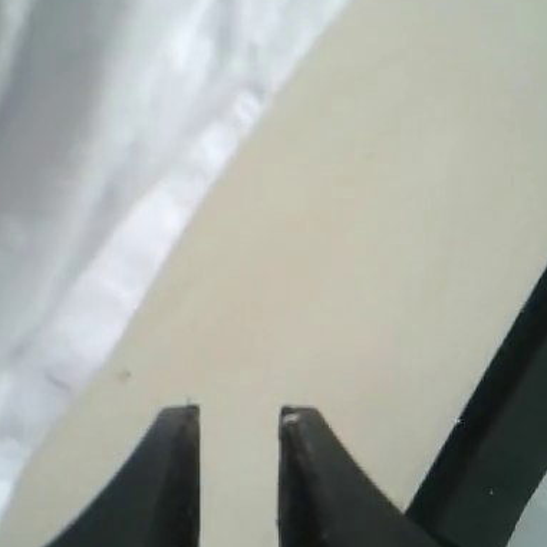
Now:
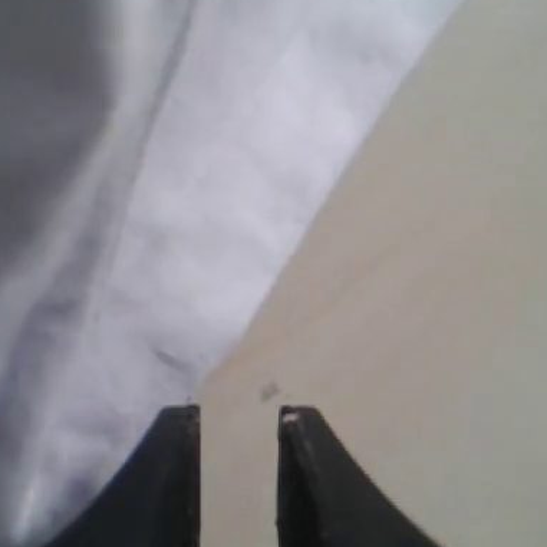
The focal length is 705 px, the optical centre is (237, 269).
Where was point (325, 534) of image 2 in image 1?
on the gripper
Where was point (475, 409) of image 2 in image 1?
[261, 370]
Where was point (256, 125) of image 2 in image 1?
[112, 199]
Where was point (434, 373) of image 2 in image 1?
[233, 350]
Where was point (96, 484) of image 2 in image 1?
[15, 453]
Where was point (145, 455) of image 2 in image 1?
on the gripper
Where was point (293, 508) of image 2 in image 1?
on the gripper
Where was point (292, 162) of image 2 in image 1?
[136, 220]
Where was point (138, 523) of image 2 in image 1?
on the gripper
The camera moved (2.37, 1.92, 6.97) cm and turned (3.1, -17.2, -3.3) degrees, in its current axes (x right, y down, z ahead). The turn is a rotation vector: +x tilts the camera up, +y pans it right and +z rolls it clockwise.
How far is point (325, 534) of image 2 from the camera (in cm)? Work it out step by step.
Same point in image 1: it moves with the camera, so can't triangulate
Depth ≈ 7.8 cm
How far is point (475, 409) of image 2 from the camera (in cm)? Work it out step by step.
Same point in image 1: (261, 370)
Lens distortion: small
Without the rotation = (261, 370) rotated by (-3.1, 17.2, 3.3) degrees = (475, 424)
Parallax in y = 424 − 409 = 15 px
Pixels from centre = 424 − 269 = 155 px
Depth = (focal length × move down − pixels from centre × move ahead) / parallax = (705 × 1.92 − 155 × 6.97) / 15 = (1353.6 − 1080.35) / 15 = 273.25 / 15 = 18.2 cm
